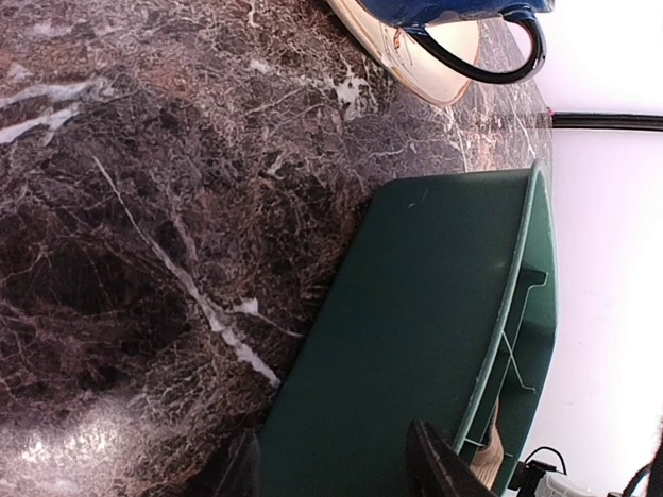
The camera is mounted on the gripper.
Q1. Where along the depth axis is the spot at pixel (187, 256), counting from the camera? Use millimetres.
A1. 116 millimetres

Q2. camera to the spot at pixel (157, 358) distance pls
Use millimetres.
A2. 109 millimetres

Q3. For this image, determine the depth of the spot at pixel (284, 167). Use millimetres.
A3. 143 millimetres

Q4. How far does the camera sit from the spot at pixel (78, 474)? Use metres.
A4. 0.09 metres

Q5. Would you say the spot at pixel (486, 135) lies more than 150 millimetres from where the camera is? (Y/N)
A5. Y

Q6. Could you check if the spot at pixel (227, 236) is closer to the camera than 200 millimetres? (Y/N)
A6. Y

